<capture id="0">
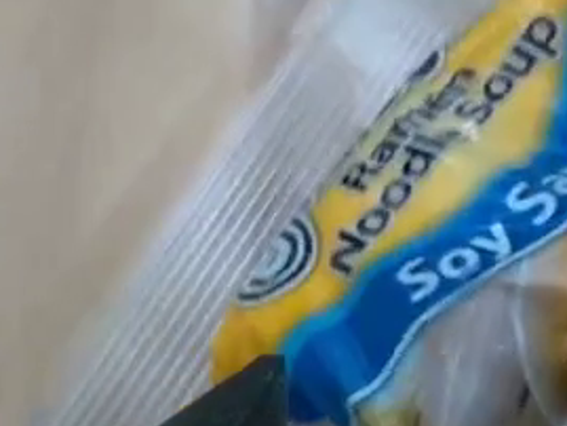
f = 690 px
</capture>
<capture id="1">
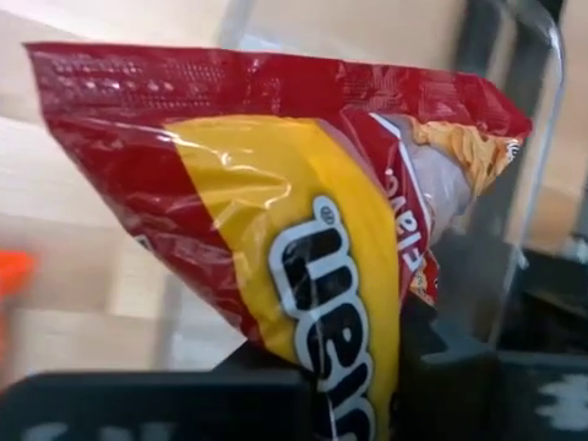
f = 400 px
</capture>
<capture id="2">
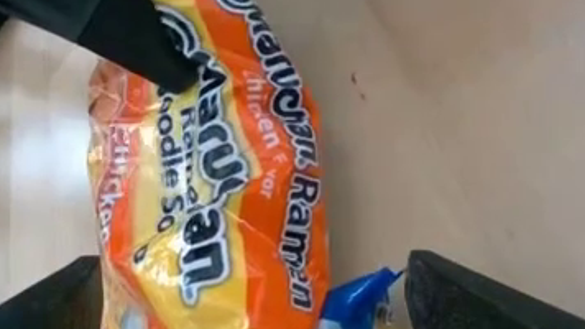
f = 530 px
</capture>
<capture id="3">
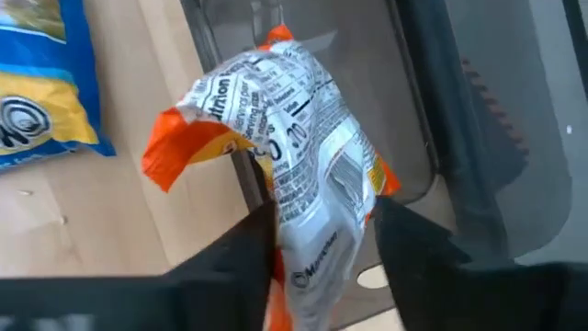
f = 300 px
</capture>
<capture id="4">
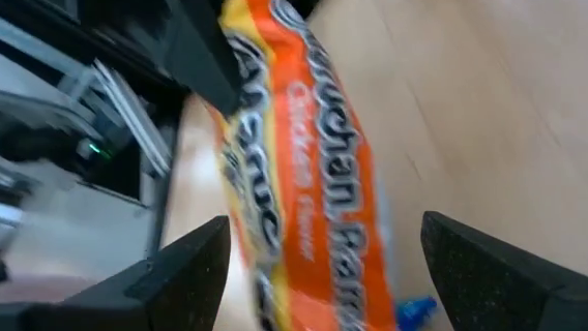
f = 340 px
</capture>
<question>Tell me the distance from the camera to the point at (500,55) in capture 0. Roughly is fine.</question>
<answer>It's roughly 127 millimetres from the lens.</answer>
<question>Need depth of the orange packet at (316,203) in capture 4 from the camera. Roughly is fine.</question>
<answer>I'd estimate 98 millimetres.</answer>
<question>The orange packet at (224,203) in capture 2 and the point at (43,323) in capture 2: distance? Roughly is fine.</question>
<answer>I get 69 millimetres.</answer>
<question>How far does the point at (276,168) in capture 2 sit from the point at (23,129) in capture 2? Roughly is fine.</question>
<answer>They're about 257 millimetres apart.</answer>
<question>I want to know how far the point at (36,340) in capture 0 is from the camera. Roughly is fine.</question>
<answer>Depth: 158 millimetres.</answer>
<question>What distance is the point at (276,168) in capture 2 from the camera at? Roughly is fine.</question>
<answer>Around 138 millimetres.</answer>
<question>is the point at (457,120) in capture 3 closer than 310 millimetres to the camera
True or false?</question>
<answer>true</answer>
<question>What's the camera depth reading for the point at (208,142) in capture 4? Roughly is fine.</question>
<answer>Close to 367 millimetres.</answer>
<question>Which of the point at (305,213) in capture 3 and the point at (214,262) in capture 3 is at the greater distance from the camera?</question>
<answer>the point at (305,213) in capture 3</answer>
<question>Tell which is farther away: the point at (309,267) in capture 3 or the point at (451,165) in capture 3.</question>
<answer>The point at (451,165) in capture 3 is further away.</answer>
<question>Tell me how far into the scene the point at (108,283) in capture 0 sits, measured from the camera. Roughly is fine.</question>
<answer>About 166 millimetres from the camera.</answer>
